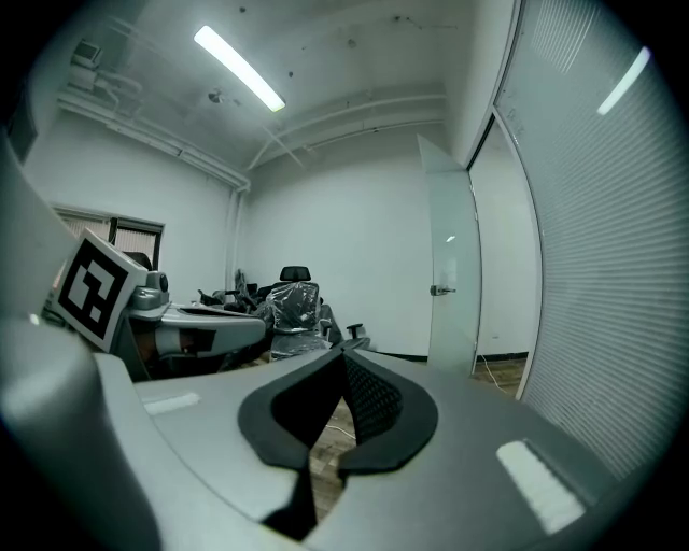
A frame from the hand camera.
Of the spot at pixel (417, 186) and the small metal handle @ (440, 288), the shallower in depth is the small metal handle @ (440, 288).
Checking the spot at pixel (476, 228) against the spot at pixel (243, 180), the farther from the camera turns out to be the spot at pixel (243, 180).
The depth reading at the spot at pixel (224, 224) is 2.36 m.
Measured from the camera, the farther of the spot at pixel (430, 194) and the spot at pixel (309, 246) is the spot at pixel (309, 246).
